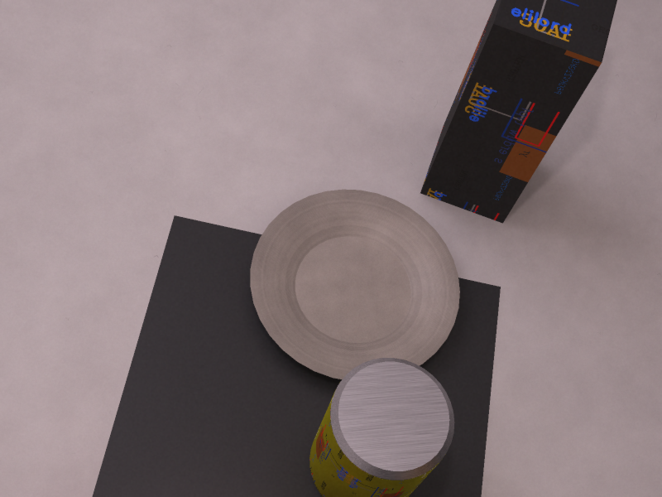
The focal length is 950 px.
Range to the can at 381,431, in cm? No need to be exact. Around 54 cm
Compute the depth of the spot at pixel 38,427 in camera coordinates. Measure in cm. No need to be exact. Around 63 cm
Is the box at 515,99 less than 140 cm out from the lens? Yes
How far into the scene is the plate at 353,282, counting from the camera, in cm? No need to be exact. Around 71 cm
